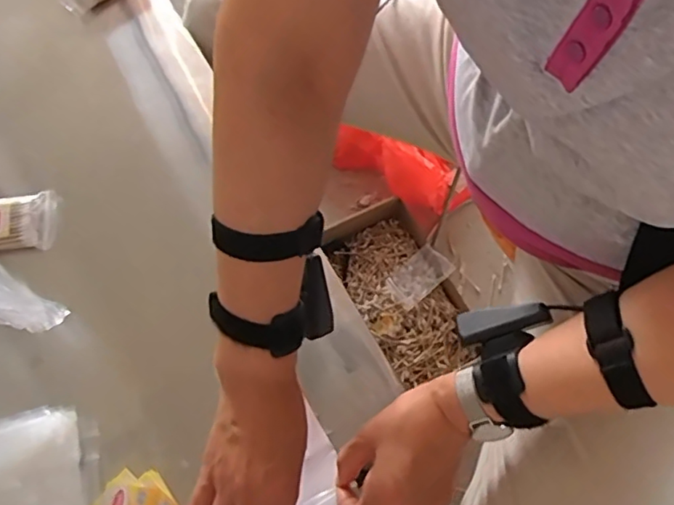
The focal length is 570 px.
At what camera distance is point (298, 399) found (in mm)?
437

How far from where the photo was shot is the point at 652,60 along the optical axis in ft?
0.71

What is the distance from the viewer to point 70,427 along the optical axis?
499 mm

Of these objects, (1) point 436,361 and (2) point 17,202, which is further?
(1) point 436,361

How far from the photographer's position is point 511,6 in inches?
10.00

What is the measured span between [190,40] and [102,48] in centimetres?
10.5

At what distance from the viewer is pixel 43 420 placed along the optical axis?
49.3 centimetres

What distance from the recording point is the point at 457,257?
3.434ft

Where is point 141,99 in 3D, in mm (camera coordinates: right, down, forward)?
(-249, -197, 738)

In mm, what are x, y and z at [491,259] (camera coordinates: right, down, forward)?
(282, 13, 1038)

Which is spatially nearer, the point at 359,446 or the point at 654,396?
the point at 654,396

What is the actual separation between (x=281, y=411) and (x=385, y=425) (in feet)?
0.27

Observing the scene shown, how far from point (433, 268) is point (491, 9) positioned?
2.435 ft

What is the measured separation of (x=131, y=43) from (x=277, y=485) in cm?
54.9

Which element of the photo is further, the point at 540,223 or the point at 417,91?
the point at 417,91

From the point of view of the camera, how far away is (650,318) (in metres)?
0.34

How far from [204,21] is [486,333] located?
1.626 feet

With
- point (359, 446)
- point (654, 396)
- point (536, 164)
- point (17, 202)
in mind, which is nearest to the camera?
point (654, 396)

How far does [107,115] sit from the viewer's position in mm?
716

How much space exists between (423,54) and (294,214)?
0.29m

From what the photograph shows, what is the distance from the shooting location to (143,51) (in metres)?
0.71

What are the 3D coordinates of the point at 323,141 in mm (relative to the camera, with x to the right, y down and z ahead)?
(-8, -71, 366)

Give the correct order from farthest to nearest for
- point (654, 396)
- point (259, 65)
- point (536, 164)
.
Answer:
1. point (536, 164)
2. point (654, 396)
3. point (259, 65)
